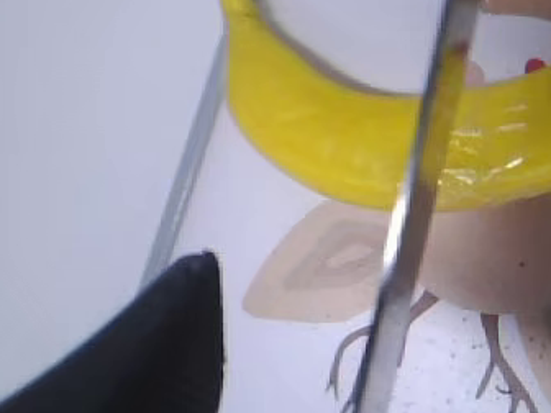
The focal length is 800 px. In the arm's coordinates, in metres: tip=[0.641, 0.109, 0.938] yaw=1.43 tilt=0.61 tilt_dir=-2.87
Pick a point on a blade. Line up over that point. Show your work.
Blade: at (409, 225)
Going straight down, the gripper lands at: (507, 287)
Gap right in the image ≈ -0.030 m
Gap up in the image ≈ 0.020 m
Image right, in the arm's axes = (cos(yaw), sin(yaw)) = (cos(1.43), sin(1.43)) = (0.140, 0.990)
Image up, in the arm's axes = (-sin(yaw), cos(yaw)) = (-0.990, 0.140)
Move = gap right × image right + gap up × image up = -0.030 × (0.140, 0.990) + 0.020 × (-0.990, 0.140) = (-0.024, -0.027) m
Goal = tip + move = (0.641, 0.109) + (-0.024, -0.027) = (0.617, 0.082) m
Length of the move = √((-0.024)² + (-0.027)²) = 0.036 m
Lined up before the move (within 0.02 m)? 0.036 ≥ 0.02, so no
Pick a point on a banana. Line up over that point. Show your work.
Banana: at (537, 133)
Going straight down, the gripper lands at: (507, 287)
Gap right in the image ≈ 0.013 m
Gap up in the image ≈ 0.044 m
Image right, in the arm's axes = (cos(yaw), sin(yaw)) = (cos(1.43), sin(1.43)) = (0.140, 0.990)
Image up, in the arm's axes = (-sin(yaw), cos(yaw)) = (-0.990, 0.140)
Move = gap right × image right + gap up × image up = 0.013 × (0.140, 0.990) + 0.044 × (-0.990, 0.140) = (-0.042, 0.019) m
Goal = tip + move = (0.641, 0.109) + (-0.042, 0.019) = (0.599, 0.128) m
Length of the move = √((-0.042)² + 0.019²) = 0.046 m
Lined up before the move (within 0.02 m)? 0.046 ≥ 0.02, so no
